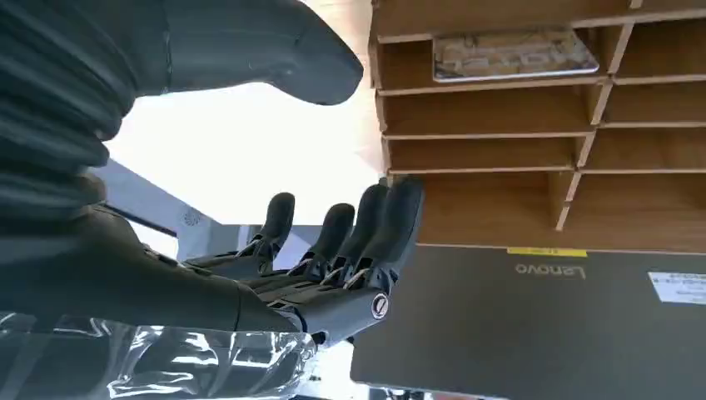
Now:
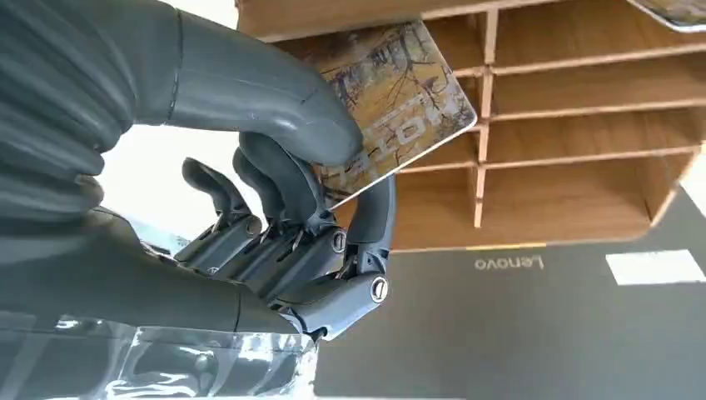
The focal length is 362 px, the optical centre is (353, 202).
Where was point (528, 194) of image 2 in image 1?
[605, 203]
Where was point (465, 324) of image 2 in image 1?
[508, 325]
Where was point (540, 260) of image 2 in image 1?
[582, 270]
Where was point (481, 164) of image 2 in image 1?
[579, 169]
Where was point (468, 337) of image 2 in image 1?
[511, 337]
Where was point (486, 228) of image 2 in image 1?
[564, 232]
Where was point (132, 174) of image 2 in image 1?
[177, 145]
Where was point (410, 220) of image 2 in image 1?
[486, 217]
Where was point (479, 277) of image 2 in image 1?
[520, 280]
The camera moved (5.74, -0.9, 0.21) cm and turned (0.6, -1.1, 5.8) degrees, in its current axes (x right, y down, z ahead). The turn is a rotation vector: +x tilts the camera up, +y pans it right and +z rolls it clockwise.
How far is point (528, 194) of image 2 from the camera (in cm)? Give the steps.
Match in image 1: (605, 203)
Lens distortion: small
Without the rotation = (605, 203) rotated by (-0.6, 1.1, -5.8) degrees = (614, 181)
Disparity in x = 614 - 528 = 86 px
Pixels from centre = 614 - 353 = 261 px
Depth = (focal length · move right - pixels from centre · move ahead) / disparity = (362 · 5.74 - 261 · 0.21) / 86 = (2077.88 - 54.81) / 86 = 2023.07 / 86 = 23.5 cm
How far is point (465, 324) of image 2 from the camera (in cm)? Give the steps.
Match in image 1: (508, 325)
Lens distortion: small
Without the rotation = (508, 325) rotated by (-0.6, 1.1, -5.8) degrees = (529, 313)
Disparity in x = 529 - 465 = 64 px
Pixels from centre = 529 - 353 = 176 px
Depth = (focal length · move right - pixels from centre · move ahead) / disparity = (362 · 5.74 - 176 · 0.21) / 64 = (2077.88 - 36.96) / 64 = 2040.92 / 64 = 31.9 cm
